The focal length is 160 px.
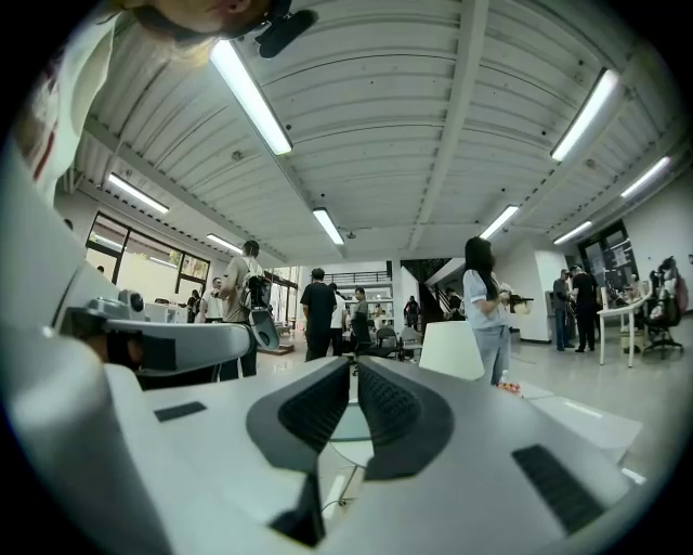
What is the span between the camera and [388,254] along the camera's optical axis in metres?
4.708

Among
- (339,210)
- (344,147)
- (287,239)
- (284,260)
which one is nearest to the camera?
(344,147)

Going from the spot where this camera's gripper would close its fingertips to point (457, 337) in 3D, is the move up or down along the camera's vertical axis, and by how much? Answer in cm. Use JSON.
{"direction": "down", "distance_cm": 13.2}

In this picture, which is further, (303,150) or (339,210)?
(339,210)

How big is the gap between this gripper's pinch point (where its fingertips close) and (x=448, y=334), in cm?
47.6

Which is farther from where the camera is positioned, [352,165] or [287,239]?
[287,239]

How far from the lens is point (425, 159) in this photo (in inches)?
69.59

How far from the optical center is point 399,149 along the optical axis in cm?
166.5

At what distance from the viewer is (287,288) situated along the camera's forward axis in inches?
220.61

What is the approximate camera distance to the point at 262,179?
209.2 cm

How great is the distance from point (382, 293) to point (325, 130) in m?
3.852

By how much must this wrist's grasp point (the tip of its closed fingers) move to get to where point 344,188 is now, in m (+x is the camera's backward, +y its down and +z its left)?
(-2.249, -1.433, 0.064)

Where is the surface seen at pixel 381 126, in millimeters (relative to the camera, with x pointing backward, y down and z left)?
(-1392, -1642, -351)

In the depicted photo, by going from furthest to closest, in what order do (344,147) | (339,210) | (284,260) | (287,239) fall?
(284,260) > (287,239) > (339,210) > (344,147)

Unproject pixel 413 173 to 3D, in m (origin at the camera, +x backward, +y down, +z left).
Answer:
(-2.022, -1.468, -0.907)

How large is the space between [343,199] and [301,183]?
751 millimetres

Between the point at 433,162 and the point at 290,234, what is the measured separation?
325.9 centimetres

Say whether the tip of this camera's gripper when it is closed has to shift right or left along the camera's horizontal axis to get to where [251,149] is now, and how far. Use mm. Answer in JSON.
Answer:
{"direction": "left", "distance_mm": 1225}

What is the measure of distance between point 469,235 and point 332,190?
11.424 feet

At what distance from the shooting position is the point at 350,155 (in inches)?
70.52

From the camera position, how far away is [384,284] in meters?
4.354

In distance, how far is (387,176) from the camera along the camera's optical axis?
210.4 centimetres

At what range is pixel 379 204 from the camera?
8.899ft

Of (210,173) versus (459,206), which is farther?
(459,206)

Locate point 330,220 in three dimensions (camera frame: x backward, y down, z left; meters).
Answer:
(-2.554, -0.911, 0.302)

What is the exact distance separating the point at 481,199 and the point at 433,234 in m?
1.441

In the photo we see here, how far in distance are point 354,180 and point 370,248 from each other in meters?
2.540
